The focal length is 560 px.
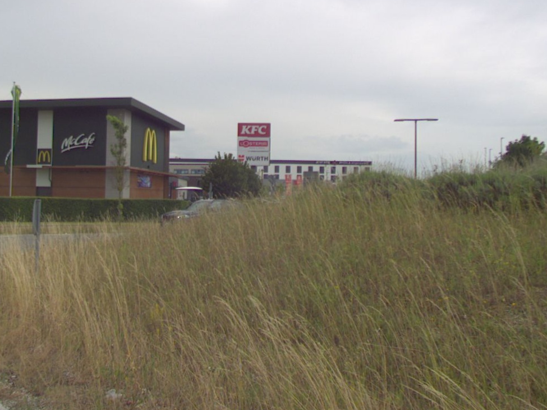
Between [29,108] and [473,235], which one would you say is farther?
[29,108]

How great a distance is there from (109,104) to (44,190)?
30.5 ft

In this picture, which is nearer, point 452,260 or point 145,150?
point 452,260

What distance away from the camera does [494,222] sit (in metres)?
7.50

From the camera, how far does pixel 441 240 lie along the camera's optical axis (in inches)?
287

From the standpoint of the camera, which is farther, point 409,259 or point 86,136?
point 86,136

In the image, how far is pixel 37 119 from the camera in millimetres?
44349

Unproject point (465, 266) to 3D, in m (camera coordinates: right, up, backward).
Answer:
(1.85, -0.58, -5.95)

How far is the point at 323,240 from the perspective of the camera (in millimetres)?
7742

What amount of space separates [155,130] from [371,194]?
44.9m

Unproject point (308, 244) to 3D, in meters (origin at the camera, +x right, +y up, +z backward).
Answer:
(0.43, -0.50, -7.64)

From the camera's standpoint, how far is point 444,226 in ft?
24.7

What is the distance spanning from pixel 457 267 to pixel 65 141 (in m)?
43.0

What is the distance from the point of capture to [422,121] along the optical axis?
3641 centimetres

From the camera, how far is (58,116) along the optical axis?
1738 inches

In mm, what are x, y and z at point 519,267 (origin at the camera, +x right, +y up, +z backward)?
(2274, -559, -5770)

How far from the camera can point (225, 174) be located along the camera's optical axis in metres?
60.1

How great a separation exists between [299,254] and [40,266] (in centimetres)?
577

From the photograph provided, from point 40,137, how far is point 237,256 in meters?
41.7

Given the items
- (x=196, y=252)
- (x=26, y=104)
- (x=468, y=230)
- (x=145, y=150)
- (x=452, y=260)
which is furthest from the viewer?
(x=145, y=150)

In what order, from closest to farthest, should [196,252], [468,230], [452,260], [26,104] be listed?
[452,260] < [468,230] < [196,252] < [26,104]

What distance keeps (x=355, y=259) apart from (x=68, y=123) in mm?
42400

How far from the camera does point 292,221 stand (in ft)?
31.7
